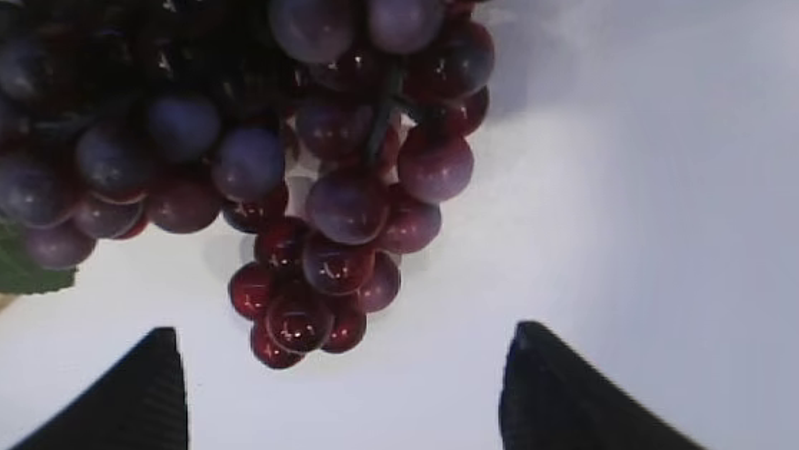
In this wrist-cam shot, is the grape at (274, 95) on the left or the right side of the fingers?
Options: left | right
left
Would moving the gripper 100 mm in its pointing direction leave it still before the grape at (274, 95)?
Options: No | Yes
No
